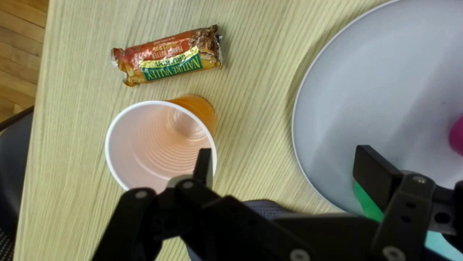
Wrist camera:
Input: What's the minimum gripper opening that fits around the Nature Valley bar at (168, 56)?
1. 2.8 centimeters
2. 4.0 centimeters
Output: 2. 4.0 centimeters
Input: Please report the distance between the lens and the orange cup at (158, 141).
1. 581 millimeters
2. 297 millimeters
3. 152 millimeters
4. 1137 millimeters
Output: 2. 297 millimeters
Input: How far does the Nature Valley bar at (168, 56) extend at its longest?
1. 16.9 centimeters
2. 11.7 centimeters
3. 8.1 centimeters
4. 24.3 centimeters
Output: 2. 11.7 centimeters
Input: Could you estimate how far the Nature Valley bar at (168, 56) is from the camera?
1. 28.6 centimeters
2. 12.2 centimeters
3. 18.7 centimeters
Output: 1. 28.6 centimeters
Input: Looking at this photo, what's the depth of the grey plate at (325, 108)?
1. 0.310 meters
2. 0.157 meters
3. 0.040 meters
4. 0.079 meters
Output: 1. 0.310 meters
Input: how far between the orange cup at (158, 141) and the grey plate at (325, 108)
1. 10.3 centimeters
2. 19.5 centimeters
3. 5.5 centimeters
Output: 2. 19.5 centimeters
